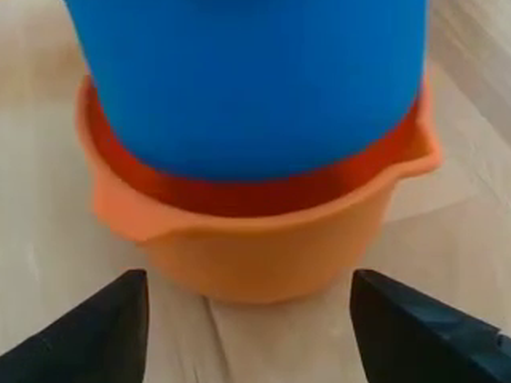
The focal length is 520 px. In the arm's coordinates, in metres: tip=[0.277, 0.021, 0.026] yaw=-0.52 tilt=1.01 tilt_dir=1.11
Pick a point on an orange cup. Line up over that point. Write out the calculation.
Orange cup: at (253, 243)
Going straight down, the gripper lands at: (261, 361)
Error right in the image ≈ -0.001 m
Error up in the image ≈ 0.009 m
Image right, in the arm's axes = (cos(yaw), sin(yaw)) = (cos(-0.52), sin(-0.52)) = (0.868, -0.497)
Image up, in the arm's axes = (-sin(yaw), cos(yaw)) = (0.497, 0.868)
Move = error right * image right + error up * image up = -0.001 * (0.868, -0.497) + 0.009 * (0.497, 0.868) = (0.004, 0.008) m
New position = tip + move = (0.277, 0.021) + (0.004, 0.008) = (0.281, 0.029) m
Length of the move = sqrt(0.004^2 + 0.008^2) = 0.009 m
Lined up to begin with (within 0.02 m)? 0.009 < 0.02, so yes
